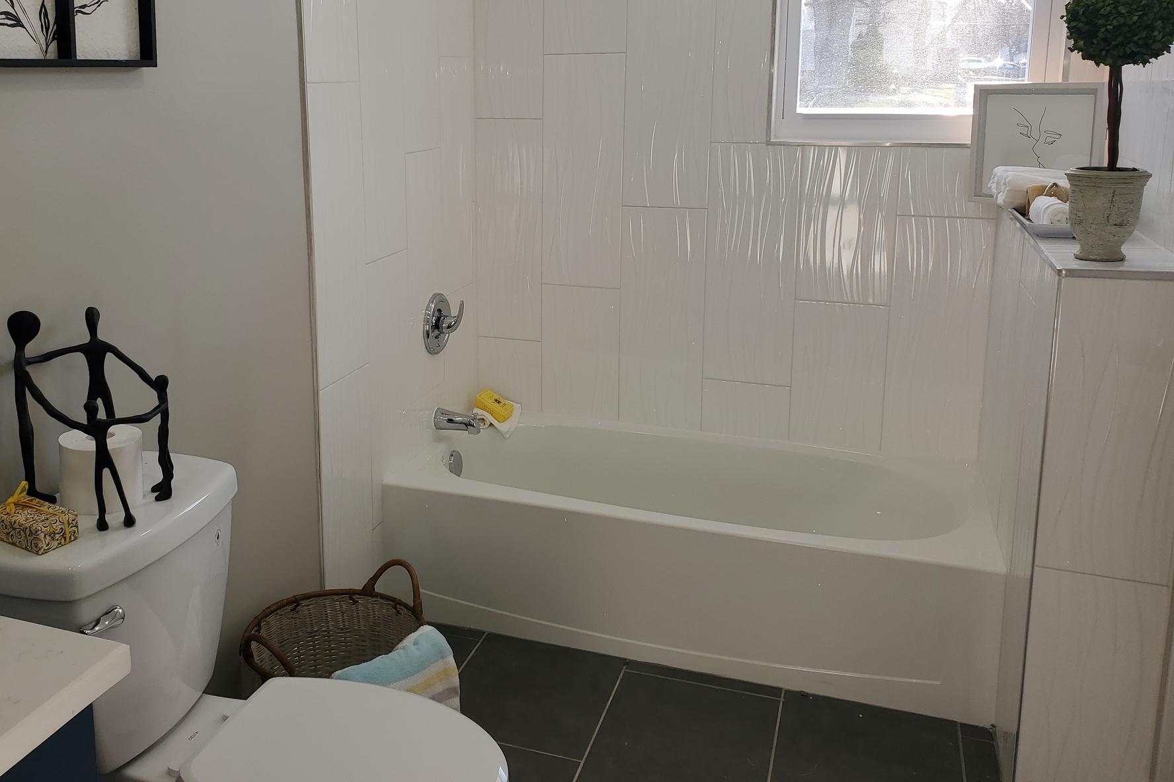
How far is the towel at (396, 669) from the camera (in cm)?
200.4
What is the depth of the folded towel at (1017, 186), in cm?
244.0
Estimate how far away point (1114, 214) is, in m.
1.884
